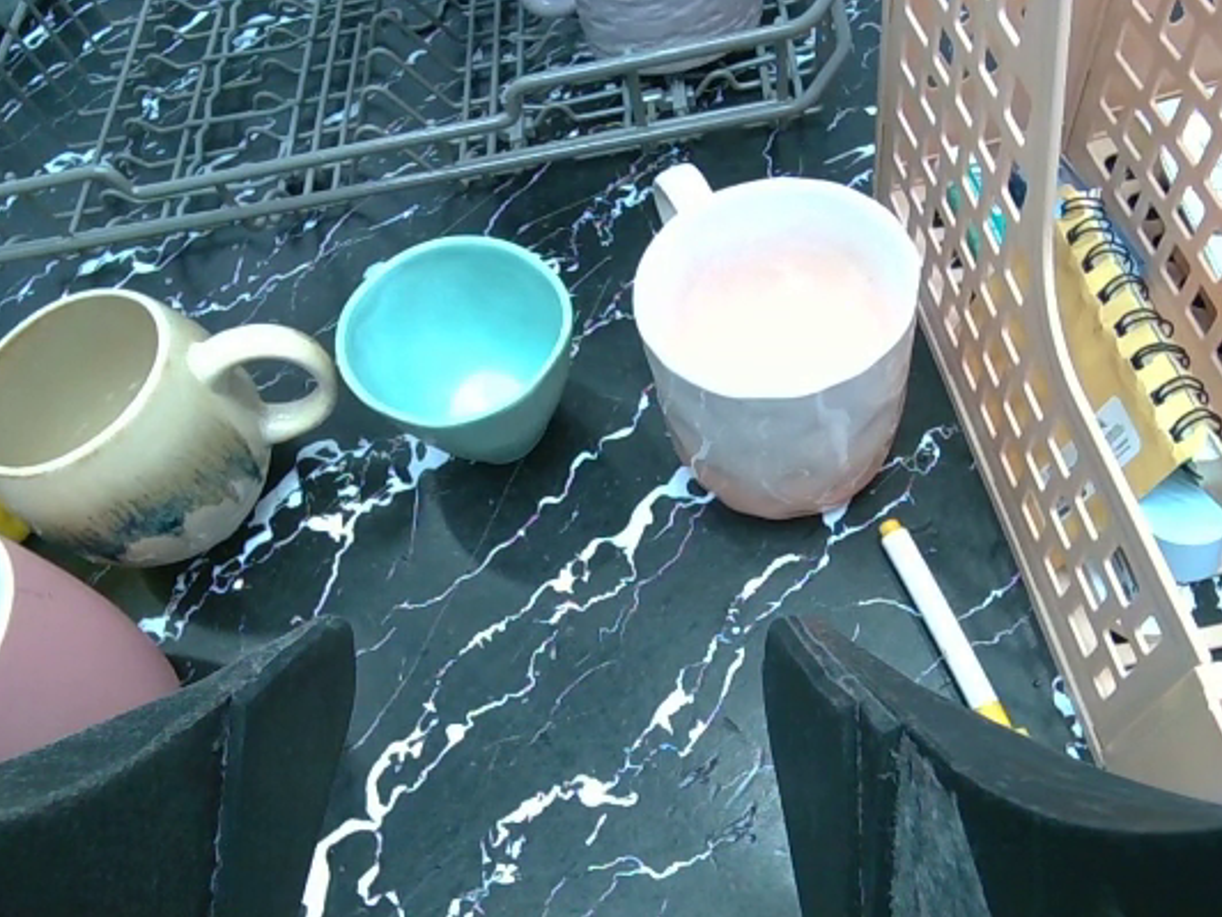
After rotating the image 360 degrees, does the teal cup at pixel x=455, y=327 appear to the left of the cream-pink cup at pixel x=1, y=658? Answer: no
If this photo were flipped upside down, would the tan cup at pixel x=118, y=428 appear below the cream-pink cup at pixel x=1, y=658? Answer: yes
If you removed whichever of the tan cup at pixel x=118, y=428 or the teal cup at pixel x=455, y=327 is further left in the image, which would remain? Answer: the teal cup
